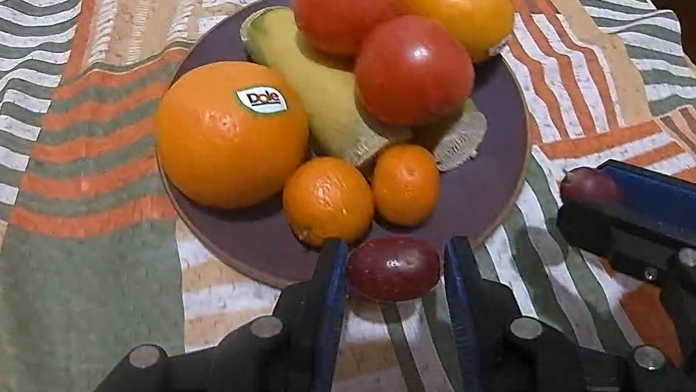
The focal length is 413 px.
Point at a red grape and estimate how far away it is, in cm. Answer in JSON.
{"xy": [393, 267], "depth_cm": 11.0}
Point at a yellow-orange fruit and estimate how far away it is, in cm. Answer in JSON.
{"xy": [457, 7], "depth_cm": 19.2}
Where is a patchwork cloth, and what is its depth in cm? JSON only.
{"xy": [61, 114], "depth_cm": 19.3}
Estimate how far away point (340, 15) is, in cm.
16.5
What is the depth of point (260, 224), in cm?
17.1
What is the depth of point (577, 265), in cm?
17.8
